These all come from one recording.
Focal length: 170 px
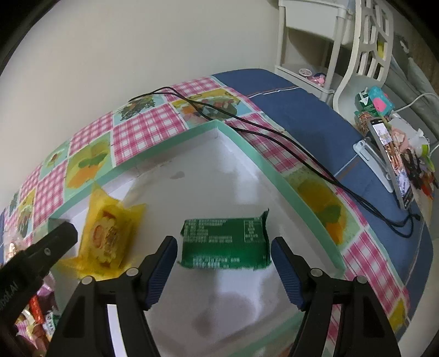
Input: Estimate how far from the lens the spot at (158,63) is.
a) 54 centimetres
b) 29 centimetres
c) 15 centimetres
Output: b)
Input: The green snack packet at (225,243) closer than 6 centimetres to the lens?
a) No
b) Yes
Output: a)
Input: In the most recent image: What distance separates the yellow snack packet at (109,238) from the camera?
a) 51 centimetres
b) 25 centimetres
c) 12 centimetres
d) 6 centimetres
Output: c)
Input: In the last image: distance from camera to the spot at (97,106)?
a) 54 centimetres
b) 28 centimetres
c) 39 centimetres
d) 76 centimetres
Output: b)
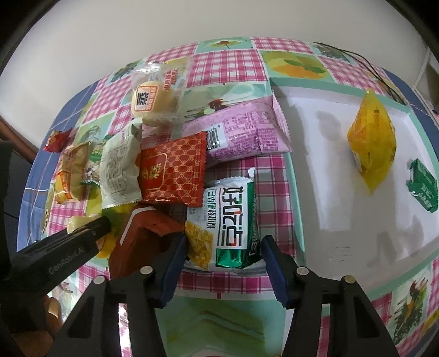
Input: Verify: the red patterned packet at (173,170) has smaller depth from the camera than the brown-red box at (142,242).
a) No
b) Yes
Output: a)
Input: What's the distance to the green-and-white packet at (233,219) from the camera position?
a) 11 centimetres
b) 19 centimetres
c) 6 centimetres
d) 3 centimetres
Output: a)
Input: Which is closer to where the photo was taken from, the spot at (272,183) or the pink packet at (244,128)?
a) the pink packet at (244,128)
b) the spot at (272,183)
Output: a)
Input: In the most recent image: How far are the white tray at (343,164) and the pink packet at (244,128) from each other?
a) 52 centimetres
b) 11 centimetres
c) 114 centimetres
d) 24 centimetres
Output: b)
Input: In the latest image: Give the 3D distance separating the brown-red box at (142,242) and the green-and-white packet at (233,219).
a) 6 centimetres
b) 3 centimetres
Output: a)
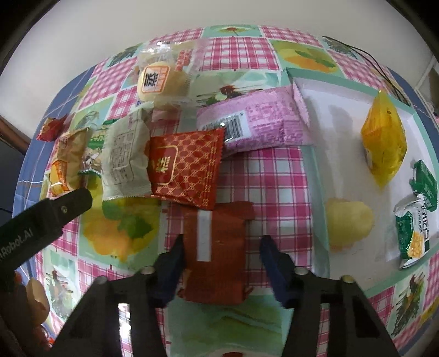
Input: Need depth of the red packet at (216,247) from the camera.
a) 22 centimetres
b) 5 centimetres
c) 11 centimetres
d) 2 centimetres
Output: c)
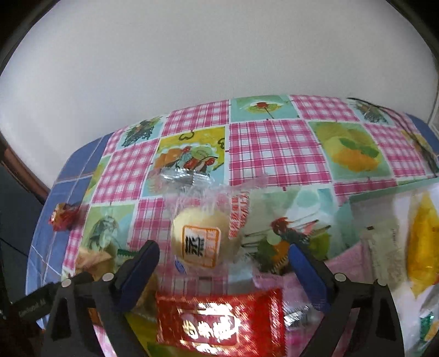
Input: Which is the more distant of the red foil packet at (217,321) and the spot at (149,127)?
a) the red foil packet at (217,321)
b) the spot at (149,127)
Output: b)
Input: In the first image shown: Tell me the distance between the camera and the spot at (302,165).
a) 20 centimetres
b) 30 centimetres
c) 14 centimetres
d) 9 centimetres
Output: a)
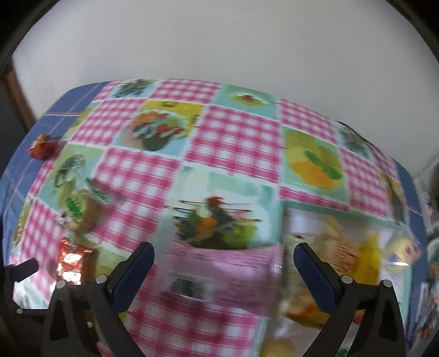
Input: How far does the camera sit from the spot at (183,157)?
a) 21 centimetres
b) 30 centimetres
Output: a)
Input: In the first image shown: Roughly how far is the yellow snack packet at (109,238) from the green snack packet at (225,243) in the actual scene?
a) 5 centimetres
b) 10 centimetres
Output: b)
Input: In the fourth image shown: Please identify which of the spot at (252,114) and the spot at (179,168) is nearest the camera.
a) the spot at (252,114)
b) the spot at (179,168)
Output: b)
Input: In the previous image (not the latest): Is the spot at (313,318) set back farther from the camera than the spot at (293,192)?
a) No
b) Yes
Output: a)
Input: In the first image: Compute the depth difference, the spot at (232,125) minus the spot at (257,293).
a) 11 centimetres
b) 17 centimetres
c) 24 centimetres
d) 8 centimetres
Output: a)
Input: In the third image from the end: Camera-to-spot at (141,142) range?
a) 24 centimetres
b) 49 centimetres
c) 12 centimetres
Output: c)
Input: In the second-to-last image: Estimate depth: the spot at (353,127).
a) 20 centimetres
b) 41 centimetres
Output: a)
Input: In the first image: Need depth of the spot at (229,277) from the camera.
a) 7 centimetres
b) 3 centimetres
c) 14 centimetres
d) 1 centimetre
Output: c)
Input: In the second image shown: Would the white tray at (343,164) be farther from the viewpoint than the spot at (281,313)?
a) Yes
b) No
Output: a)
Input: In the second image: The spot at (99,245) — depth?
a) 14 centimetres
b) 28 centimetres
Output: a)
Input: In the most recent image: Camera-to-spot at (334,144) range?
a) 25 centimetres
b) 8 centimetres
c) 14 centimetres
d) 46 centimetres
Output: a)
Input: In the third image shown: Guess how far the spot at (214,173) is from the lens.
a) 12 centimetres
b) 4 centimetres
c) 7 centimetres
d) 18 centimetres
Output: a)
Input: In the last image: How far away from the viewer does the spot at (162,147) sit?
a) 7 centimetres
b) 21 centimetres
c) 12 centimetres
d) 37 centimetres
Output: b)
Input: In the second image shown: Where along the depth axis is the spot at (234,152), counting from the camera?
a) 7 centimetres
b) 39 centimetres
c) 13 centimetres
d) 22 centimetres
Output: c)
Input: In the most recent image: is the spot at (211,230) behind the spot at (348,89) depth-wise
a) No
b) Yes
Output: a)
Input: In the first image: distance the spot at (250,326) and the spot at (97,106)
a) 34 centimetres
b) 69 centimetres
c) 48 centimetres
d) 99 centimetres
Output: c)
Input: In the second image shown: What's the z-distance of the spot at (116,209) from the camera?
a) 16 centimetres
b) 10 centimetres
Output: a)
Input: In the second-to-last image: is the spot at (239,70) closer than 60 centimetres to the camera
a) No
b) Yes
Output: b)
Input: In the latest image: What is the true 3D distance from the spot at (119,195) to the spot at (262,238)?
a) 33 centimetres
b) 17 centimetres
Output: b)
